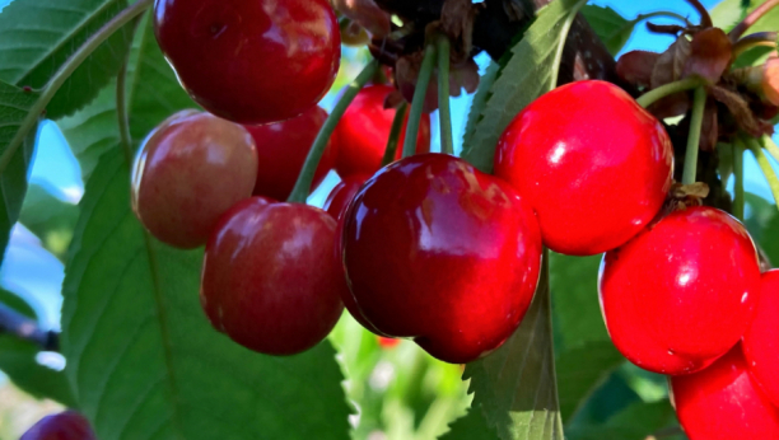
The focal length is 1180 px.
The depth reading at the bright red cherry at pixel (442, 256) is 142 mm.
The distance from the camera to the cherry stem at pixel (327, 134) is 184 mm.
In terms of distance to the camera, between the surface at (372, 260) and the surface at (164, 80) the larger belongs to the surface at (164, 80).
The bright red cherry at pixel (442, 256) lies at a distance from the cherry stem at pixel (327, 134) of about 48 mm.
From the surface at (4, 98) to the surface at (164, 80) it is 67 mm.
